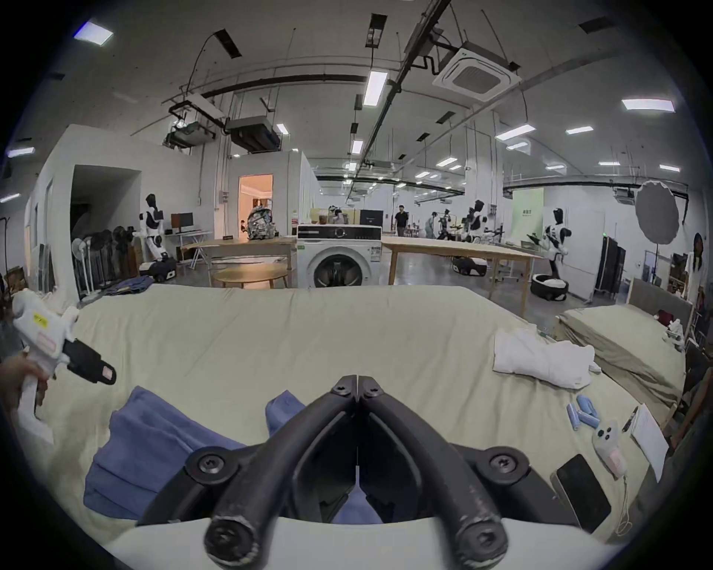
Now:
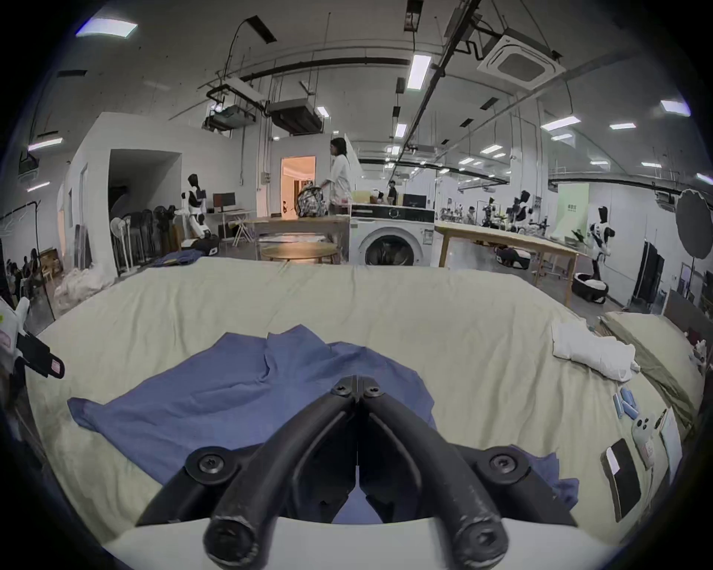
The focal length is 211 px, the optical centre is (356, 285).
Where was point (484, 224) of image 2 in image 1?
[439, 235]
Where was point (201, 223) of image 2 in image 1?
[158, 245]
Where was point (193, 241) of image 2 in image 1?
[150, 264]
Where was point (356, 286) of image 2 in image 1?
[292, 310]
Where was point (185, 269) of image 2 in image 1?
[137, 297]
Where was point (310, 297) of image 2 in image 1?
[246, 324]
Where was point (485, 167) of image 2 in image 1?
[441, 180]
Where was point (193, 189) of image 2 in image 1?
[150, 210]
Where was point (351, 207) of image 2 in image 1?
[298, 228]
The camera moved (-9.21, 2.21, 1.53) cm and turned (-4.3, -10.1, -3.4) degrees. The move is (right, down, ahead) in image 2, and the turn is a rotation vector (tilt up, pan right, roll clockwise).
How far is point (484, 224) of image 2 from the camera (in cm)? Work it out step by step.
Same point in image 1: (439, 235)
Lens distortion: too large to triangulate
Depth: about 575.1 cm
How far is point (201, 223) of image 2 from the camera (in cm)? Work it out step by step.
Same point in image 1: (158, 245)
Lens distortion: too large to triangulate
Depth: about 305.0 cm
